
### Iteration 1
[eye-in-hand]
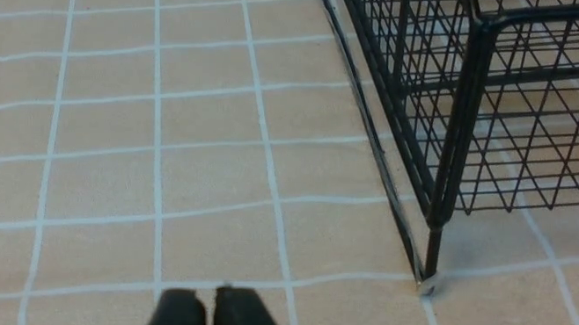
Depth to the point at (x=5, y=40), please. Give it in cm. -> 40.9
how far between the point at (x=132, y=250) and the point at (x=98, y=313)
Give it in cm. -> 3.2

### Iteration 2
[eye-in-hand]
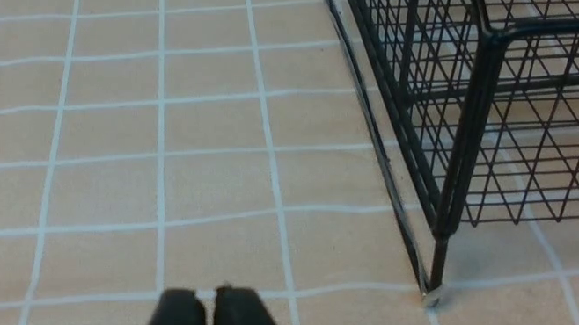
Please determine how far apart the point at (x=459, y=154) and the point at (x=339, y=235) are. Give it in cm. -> 8.9
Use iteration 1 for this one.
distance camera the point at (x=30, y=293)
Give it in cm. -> 28.6
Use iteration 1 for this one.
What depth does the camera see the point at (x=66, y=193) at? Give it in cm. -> 32.6
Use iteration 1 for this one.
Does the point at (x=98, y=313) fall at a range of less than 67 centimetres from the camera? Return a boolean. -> True
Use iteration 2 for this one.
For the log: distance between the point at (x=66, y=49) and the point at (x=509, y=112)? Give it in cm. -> 21.9
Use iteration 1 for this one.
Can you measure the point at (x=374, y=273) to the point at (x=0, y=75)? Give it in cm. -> 21.2
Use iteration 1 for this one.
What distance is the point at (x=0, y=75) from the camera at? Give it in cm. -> 38.5
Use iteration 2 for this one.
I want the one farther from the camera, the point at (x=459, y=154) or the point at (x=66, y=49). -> point at (x=66, y=49)
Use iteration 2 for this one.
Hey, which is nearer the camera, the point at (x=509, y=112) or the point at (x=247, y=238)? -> point at (x=247, y=238)
